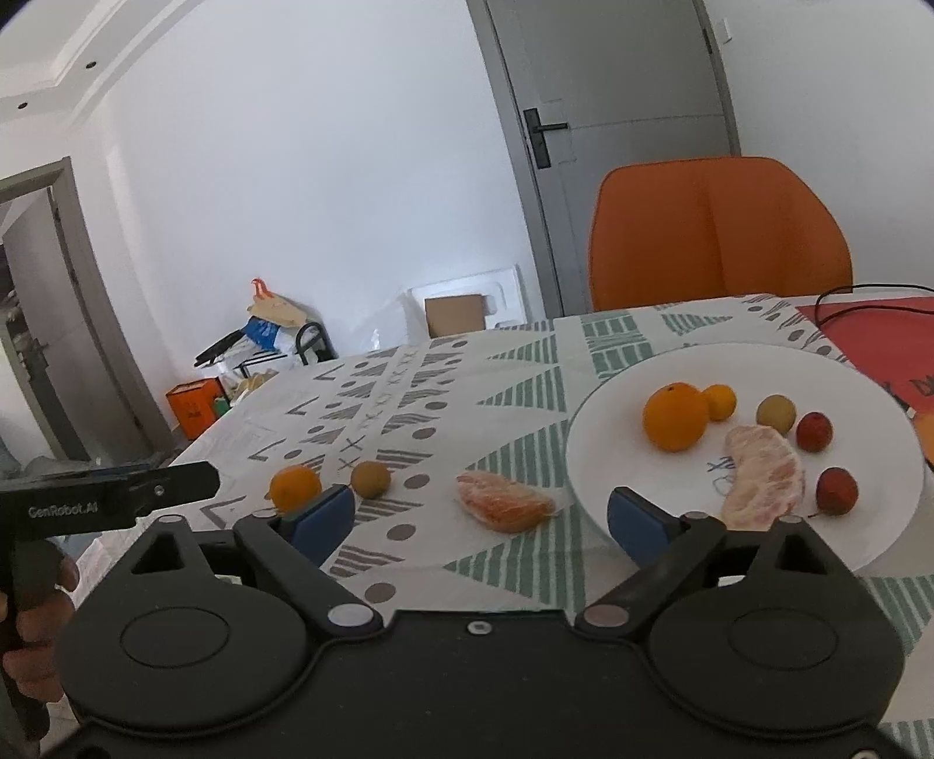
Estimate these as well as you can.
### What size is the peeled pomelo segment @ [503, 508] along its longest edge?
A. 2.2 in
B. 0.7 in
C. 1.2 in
A.

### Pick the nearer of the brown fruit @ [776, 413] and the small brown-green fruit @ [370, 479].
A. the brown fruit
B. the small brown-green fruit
A.

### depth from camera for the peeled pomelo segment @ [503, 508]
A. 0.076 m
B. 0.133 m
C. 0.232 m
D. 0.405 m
C.

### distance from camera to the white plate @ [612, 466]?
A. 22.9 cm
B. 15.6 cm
A.

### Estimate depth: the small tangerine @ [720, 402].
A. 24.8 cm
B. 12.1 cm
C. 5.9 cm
A.

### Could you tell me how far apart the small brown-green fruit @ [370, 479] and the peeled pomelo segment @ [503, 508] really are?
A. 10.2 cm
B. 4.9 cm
A.

